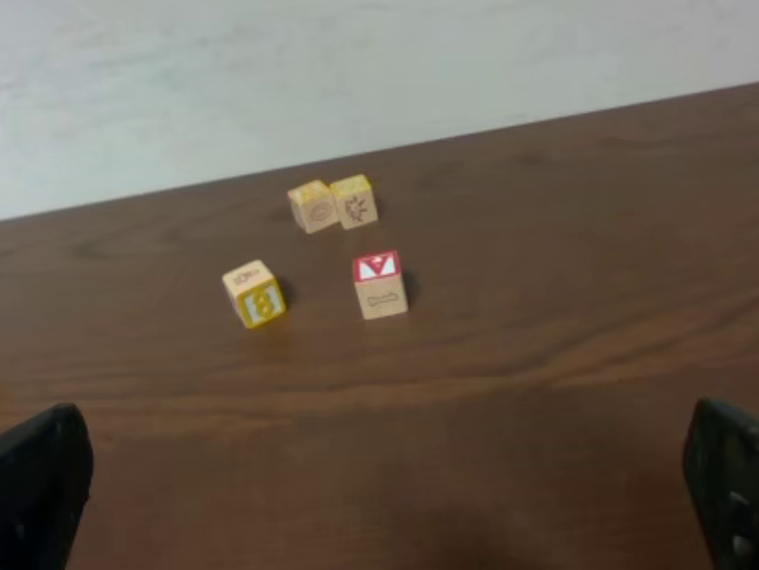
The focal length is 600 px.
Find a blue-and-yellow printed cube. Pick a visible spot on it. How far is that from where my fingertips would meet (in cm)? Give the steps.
Where the fingertips would meet: pixel (373, 454), depth: about 9.5 cm
Blue-and-yellow printed cube: pixel (251, 283), depth: about 39.7 cm
Ahead = object depth - fingertip depth = 39.7 - 9.5 = 30.2 cm
Right of the fingertips: about -8.1 cm
Down from the fingertips: about -0.2 cm
Distance = sqrt(ahead^2 + right^2 + down^2) = sqrt(30.2^2 + (-8.1)^2 + (-0.2)^2) = 31.3 cm
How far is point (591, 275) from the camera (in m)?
0.38
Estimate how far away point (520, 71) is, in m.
0.56
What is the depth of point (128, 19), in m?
0.55
